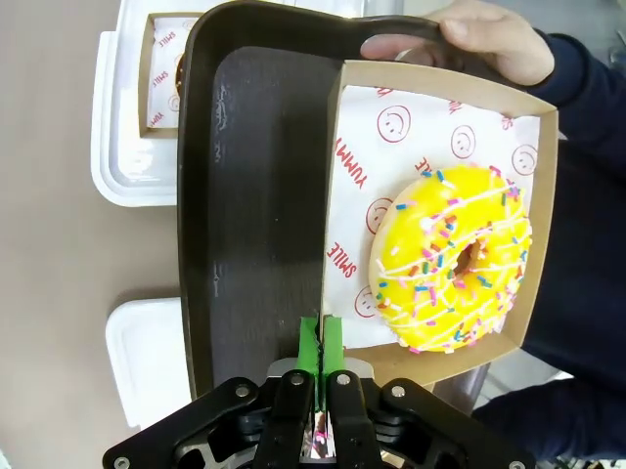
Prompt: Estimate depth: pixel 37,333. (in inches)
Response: 13

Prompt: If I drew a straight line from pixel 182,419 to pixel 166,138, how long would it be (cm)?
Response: 29

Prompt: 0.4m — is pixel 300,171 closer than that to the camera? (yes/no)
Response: Yes

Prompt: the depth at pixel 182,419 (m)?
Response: 0.09

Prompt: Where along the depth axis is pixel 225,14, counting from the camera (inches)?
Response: 6

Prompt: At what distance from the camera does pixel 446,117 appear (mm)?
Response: 186

